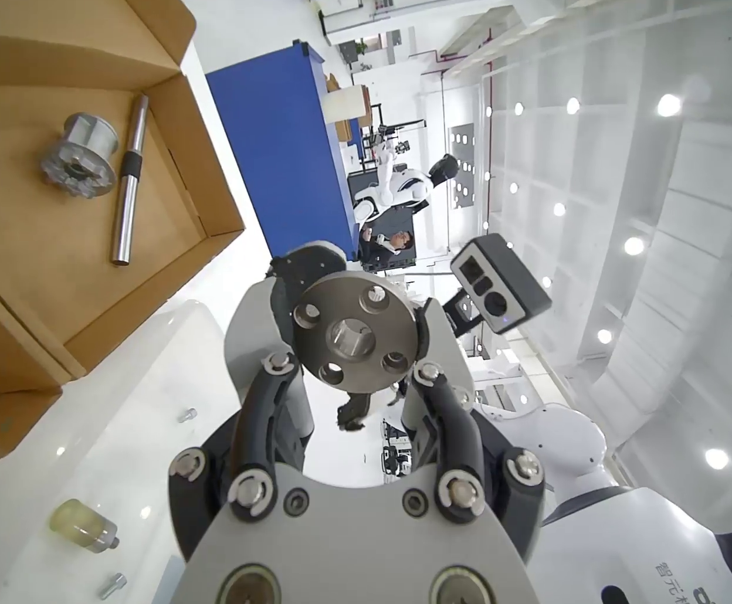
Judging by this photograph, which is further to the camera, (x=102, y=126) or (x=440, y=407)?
(x=102, y=126)

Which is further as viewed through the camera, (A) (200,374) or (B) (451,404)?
(A) (200,374)

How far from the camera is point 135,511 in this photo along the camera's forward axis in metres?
0.246

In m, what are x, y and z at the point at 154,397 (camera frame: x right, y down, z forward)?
(-0.237, 0.107, 0.295)

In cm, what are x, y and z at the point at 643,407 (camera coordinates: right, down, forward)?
(409.8, 155.6, 395.1)

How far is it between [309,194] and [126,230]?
0.672 m

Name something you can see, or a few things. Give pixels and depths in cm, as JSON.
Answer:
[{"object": "screw", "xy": [112, 583], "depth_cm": 20.4}, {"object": "round metal flange", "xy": [355, 336], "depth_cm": 13.2}]

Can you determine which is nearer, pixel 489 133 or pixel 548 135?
pixel 548 135

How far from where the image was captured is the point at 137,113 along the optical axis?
1.018 feet

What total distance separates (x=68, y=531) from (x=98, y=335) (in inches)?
5.88

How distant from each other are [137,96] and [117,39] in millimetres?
96

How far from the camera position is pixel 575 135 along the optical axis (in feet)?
15.171

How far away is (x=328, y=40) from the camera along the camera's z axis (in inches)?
219.54

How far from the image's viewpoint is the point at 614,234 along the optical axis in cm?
423.0

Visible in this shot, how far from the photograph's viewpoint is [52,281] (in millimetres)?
209

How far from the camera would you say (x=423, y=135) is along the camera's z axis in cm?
684.4

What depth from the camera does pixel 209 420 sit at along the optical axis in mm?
373

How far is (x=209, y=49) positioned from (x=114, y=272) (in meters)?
2.221
